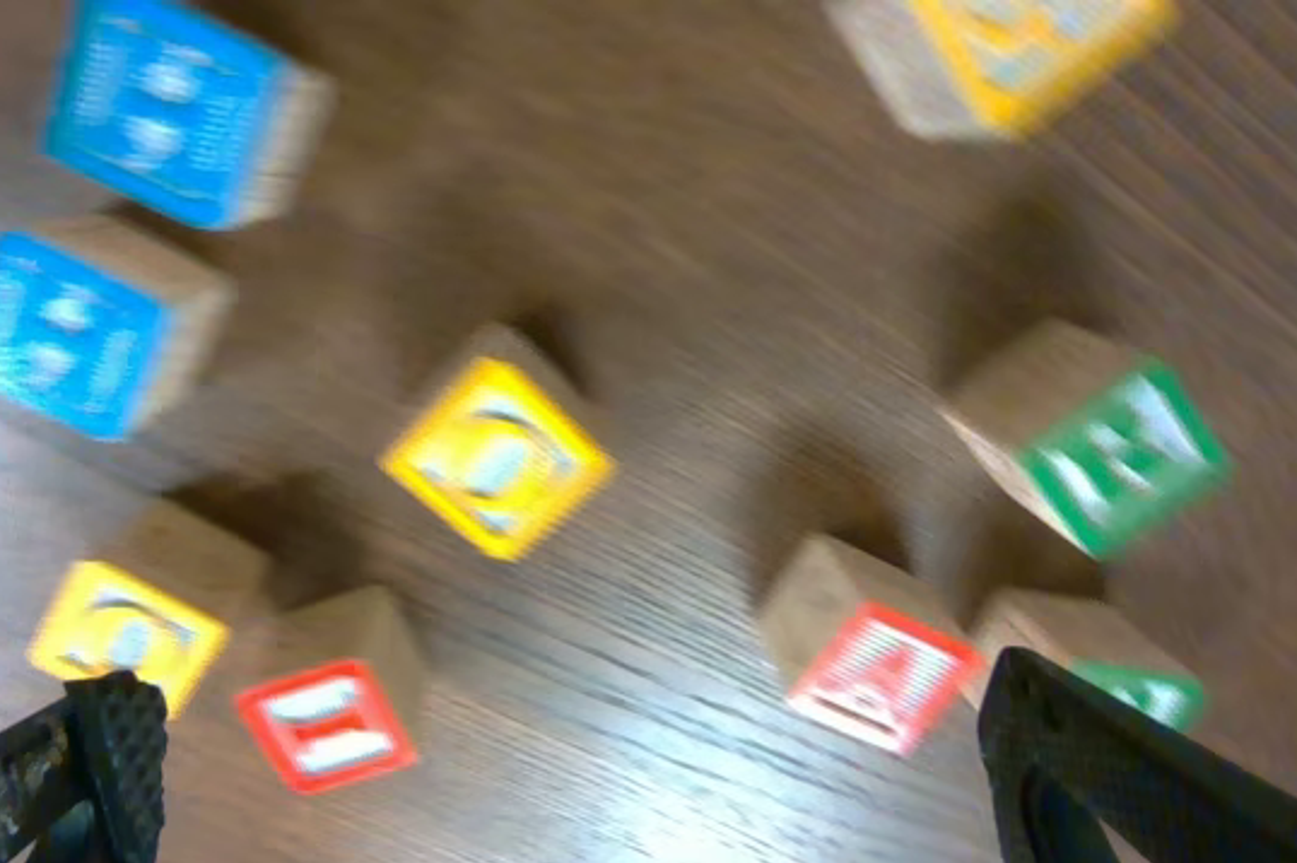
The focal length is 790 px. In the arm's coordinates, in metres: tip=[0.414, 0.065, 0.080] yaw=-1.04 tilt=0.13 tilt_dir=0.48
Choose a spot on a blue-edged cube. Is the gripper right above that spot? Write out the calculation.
Blue-edged cube: pixel (100, 309)
Spot straight below the gripper: (541, 512)
Error right in the picture ≈ -0.077 m
Error up in the picture ≈ 0.038 m
Picture right, in the arm's axes = (cos(yaw), sin(yaw)) = (cos(-1.04), sin(-1.04)) = (0.506, -0.862)
Picture up, in the arm's axes = (-sin(yaw), cos(yaw)) = (0.862, 0.506)
Move = error right · picture right + error up · picture up = -0.077 · (0.506, -0.862) + 0.038 · (0.862, 0.506) = (-0.006, 0.086) m
Goal = tip + move = (0.414, 0.065) + (-0.006, 0.086) = (0.408, 0.151) m
Distance to move = √((-0.006)² + 0.086²) = 0.086 m
Lined up (within 0.02 m)? 0.086 ≥ 0.02, so no
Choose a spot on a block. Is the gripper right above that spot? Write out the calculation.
Block: pixel (191, 112)
Spot straight below the gripper: (541, 512)
Error right in the picture ≈ -0.057 m
Error up in the picture ≈ 0.071 m
Picture right, in the arm's axes = (cos(yaw), sin(yaw)) = (cos(-1.04), sin(-1.04)) = (0.506, -0.862)
Picture up, in the arm's axes = (-sin(yaw), cos(yaw)) = (0.862, 0.506)
Move = error right · picture right + error up · picture up = -0.057 · (0.506, -0.862) + 0.071 · (0.862, 0.506) = (0.032, 0.085) m
Goal = tip + move = (0.414, 0.065) + (0.032, 0.085) = (0.446, 0.150) m
Distance to move = √(0.032² + 0.085²) = 0.091 m
Lined up (within 0.02 m)? 0.091 ≥ 0.02, so no
